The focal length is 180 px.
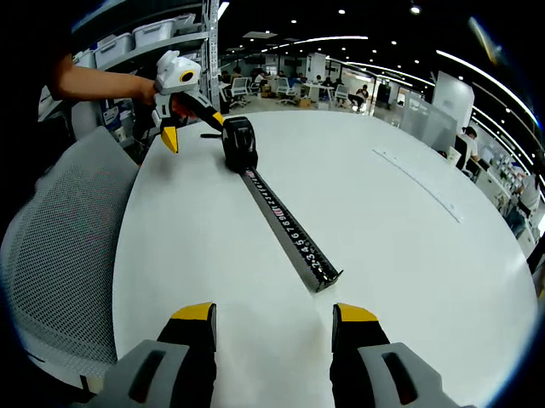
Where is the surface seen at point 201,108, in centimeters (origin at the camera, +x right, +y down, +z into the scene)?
(-14.1, -21.1, 28.3)

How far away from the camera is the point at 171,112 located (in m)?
0.251

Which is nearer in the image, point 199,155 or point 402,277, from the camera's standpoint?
point 402,277

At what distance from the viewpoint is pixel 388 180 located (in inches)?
11.99

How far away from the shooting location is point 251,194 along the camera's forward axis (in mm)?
251

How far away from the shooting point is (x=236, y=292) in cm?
15.2

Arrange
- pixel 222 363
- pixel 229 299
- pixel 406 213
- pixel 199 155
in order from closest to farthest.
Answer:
pixel 222 363 < pixel 229 299 < pixel 406 213 < pixel 199 155

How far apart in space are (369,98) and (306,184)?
5.891m

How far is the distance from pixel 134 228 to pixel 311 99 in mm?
4871

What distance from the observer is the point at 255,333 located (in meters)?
0.126

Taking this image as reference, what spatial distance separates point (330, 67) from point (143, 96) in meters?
5.958

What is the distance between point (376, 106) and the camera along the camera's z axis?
159.62 inches

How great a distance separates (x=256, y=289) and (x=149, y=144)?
1156 mm

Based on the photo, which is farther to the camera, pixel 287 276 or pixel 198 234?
pixel 198 234

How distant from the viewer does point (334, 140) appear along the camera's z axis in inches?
16.71

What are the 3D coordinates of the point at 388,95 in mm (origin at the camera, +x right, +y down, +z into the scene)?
(3495, -3716, 3741)

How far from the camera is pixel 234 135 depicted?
0.257 m

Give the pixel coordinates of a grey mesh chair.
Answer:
(60, 256)
